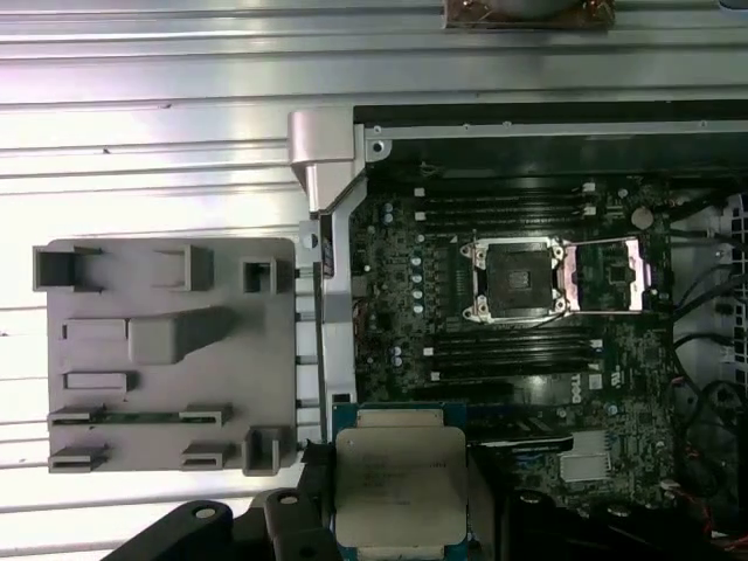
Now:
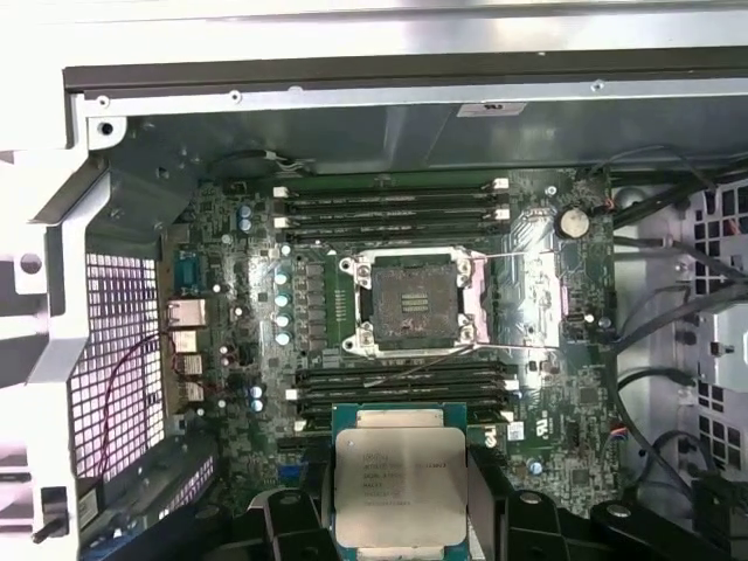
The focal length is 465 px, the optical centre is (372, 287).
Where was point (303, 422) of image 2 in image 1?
[437, 373]
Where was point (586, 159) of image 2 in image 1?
[652, 169]
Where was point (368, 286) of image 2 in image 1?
[483, 267]
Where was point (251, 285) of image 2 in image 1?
[391, 266]
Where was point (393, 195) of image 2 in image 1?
[502, 196]
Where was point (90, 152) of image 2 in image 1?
[366, 163]
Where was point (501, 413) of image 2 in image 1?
[589, 365]
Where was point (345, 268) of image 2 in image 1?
[464, 253]
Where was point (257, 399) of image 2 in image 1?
[397, 356]
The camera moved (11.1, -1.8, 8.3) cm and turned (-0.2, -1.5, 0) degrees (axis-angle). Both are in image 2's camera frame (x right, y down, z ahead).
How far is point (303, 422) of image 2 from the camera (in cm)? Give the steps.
Match in image 1: (437, 373)
Lens distortion: small
Without the rotation = (437, 373) rotated by (0.2, 1.5, 0) degrees = (449, 372)
Disparity in x = 449 - 303 = 146 px
Pixels from centre = 449 - 372 = 77 px
Depth = (focal length × move right - pixels from centre × move ahead) / disparity = (465 × 11.1 - 77 × 8.3) / 146 = (5161.5 - 639.1) / 146 = 4522.4 / 146 = 31.0 cm
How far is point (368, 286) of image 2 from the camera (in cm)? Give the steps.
Match in image 1: (483, 267)
Lens distortion: small
Without the rotation = (483, 267) rotated by (0.2, 1.5, 0) degrees = (496, 265)
Disparity in x = 496 - 368 = 128 px
Pixels from centre = 496 - 372 = 124 px
Depth = (focal length × move right - pixels from centre × move ahead) / disparity = (465 × 11.1 - 124 × 8.3) / 128 = (5161.5 - 1029.2) / 128 = 4132.3 / 128 = 32.3 cm
